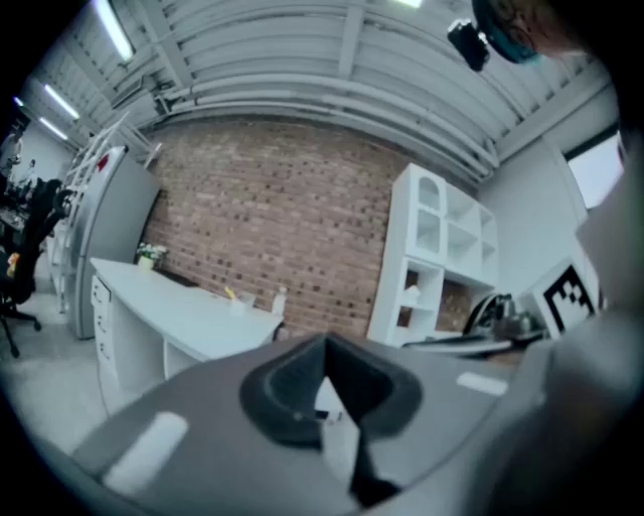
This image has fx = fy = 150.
The spot at (244, 241) and the spot at (237, 299) differ in depth, and the closer of them is the spot at (237, 299).
The spot at (265, 292) and the spot at (427, 167) differ in depth, and the closer of them is the spot at (265, 292).
The spot at (298, 159) has a depth from the camera of 1116 mm.
The Euclidean distance from the spot at (427, 167) to the spot at (237, 299) measures 1961 mm.
The distance from the camera to the spot at (337, 158) is 1144 mm.
The image puts the spot at (213, 198) at a depth of 1022 mm.
In the real scene, the spot at (265, 292) and the spot at (337, 158) are separated by 1200 mm, point to point.
